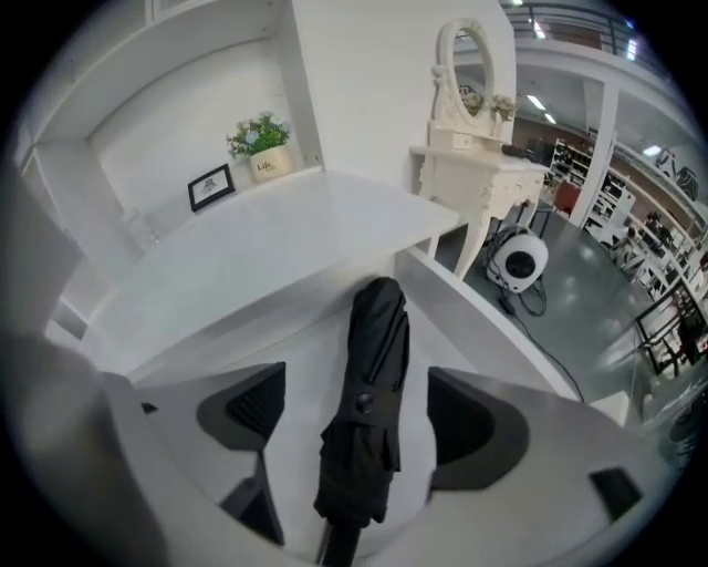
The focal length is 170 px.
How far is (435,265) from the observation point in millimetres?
180

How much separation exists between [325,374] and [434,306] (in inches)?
6.23

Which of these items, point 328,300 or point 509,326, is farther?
point 328,300

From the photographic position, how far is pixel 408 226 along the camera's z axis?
15.1 cm

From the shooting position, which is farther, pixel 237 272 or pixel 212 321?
pixel 237 272

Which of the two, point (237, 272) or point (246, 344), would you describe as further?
point (246, 344)

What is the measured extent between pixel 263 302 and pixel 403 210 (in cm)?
16.6

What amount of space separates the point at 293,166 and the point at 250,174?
0.612 ft

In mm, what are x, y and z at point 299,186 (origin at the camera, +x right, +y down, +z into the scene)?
(-117, -200, 304)

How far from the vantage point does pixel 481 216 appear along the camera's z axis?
545 mm

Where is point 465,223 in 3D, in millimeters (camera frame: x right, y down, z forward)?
(987, -555, 1313)

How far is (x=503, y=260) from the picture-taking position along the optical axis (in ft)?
2.676

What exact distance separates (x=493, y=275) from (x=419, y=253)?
113.5cm

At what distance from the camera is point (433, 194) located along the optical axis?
73.3cm

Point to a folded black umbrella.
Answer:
(371, 388)

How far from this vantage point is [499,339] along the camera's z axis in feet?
0.401

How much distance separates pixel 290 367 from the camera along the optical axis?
197 mm

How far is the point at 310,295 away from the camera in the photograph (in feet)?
0.661
